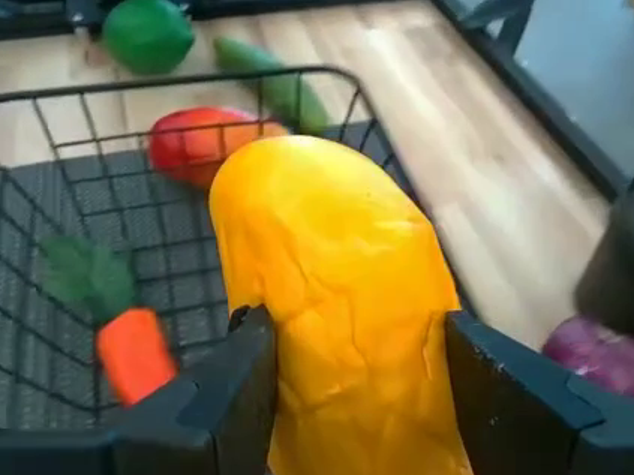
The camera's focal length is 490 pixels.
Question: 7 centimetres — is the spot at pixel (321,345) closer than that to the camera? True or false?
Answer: false

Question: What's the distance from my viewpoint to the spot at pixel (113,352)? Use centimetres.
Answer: About 27.5 centimetres from the camera.

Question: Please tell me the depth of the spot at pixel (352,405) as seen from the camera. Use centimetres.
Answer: 9.5 centimetres or so.

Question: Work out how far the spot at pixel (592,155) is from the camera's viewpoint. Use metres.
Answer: I'd say 0.450 metres.

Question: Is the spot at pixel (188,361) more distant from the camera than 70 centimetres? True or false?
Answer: false

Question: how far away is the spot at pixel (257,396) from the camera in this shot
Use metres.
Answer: Roughly 0.079 metres.

